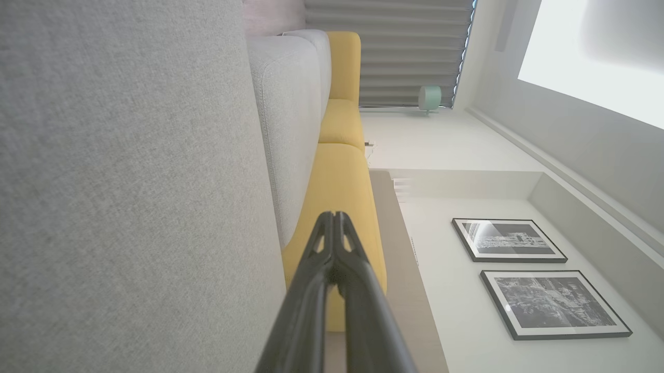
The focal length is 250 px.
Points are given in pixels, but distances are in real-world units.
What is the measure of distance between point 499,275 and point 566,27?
246.6cm

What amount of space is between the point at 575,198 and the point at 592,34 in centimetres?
144.8

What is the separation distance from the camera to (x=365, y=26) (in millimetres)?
3156

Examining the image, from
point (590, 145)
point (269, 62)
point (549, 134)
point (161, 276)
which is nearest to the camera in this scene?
point (161, 276)

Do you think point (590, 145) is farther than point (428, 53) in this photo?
No

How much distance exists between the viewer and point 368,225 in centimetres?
102.1

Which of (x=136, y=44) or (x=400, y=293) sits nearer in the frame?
(x=136, y=44)

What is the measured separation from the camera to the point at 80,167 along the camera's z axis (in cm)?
11.9

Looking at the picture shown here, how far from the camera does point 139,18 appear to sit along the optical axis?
14.9cm

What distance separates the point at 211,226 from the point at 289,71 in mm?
595

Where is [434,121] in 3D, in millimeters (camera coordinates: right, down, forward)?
(1277, -948, 3140)

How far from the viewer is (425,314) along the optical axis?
101.1 cm

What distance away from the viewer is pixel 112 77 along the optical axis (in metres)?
0.134

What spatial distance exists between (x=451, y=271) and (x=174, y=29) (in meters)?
1.684

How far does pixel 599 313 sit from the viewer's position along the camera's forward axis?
48.85 inches

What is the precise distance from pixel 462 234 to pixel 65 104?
77.82 inches

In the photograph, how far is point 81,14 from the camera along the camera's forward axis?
0.114 m

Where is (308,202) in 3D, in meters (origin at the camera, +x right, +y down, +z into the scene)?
(-0.102, 0.021, 1.102)

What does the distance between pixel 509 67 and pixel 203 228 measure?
12.192 ft

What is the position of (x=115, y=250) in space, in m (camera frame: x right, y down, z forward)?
(-0.122, 0.030, 0.139)

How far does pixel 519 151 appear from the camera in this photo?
7.840ft

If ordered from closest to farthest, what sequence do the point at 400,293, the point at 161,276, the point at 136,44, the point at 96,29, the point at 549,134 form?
the point at 96,29
the point at 136,44
the point at 161,276
the point at 400,293
the point at 549,134

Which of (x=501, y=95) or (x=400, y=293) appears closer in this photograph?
(x=400, y=293)
